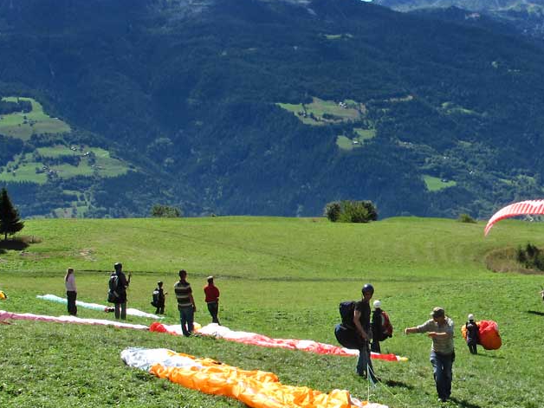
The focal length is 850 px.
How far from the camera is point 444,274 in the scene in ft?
257

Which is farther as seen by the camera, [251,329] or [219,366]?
[251,329]

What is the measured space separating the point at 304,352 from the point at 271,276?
44167 mm

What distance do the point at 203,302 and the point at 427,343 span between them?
716 inches

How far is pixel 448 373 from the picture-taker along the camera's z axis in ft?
75.9

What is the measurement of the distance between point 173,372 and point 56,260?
5830 cm

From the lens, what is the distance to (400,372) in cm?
2726

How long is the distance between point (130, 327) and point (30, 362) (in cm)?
1068

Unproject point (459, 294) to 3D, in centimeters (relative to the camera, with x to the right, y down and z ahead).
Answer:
(1228, 598, 5470)

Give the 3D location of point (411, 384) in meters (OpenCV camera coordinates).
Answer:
(4.21, 5.44, 25.27)

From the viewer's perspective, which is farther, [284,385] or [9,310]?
[9,310]

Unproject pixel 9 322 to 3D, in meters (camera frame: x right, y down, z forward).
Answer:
(-9.08, 4.14, 30.49)

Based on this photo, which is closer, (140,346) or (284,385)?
(284,385)

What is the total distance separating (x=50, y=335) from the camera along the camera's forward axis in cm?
2769

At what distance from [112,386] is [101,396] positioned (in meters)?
0.91

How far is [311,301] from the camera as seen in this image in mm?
56833

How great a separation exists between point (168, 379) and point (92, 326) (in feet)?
35.3

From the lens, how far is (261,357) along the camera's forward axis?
28027mm

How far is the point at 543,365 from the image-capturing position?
35308 millimetres

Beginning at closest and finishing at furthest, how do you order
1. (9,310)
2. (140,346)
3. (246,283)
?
(140,346), (9,310), (246,283)

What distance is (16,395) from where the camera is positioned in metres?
20.5

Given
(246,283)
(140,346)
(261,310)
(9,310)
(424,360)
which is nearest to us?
(140,346)

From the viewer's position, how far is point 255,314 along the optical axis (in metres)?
47.8
